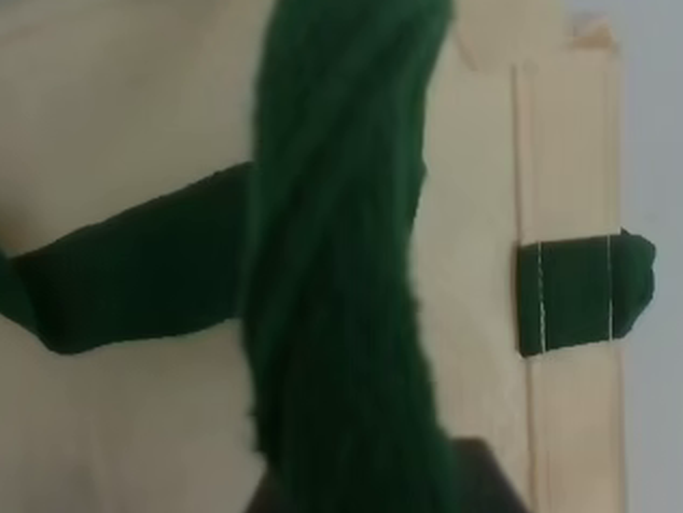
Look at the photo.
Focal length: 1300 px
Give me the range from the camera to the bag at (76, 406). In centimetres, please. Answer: 42.4 cm
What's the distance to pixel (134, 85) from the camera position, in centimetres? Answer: 44.2 cm
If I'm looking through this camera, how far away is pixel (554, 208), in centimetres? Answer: 47.3 cm
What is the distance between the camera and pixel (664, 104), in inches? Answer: 19.8 in
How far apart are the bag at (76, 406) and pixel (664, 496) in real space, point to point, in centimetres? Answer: 21.3 cm
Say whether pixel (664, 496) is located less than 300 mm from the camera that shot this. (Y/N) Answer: N
